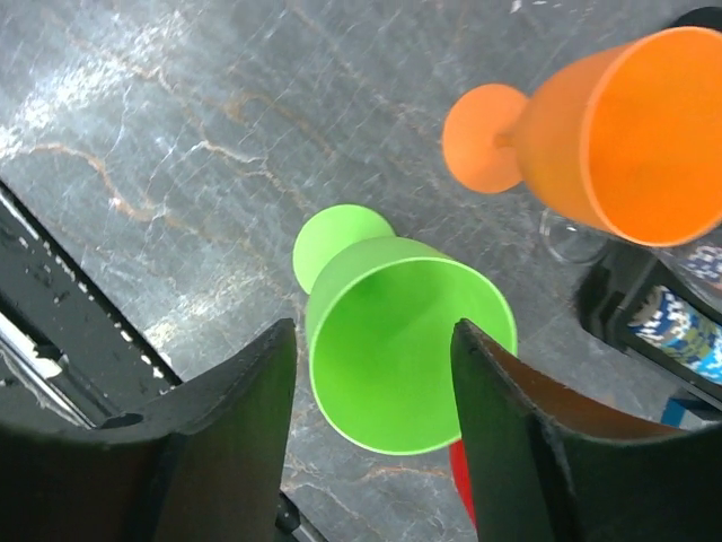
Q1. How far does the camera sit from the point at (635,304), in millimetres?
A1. 337mm

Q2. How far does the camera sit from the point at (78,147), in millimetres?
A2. 295mm

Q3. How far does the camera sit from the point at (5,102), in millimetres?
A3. 282mm

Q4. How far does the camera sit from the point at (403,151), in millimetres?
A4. 331mm

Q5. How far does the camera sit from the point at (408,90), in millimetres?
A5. 321mm

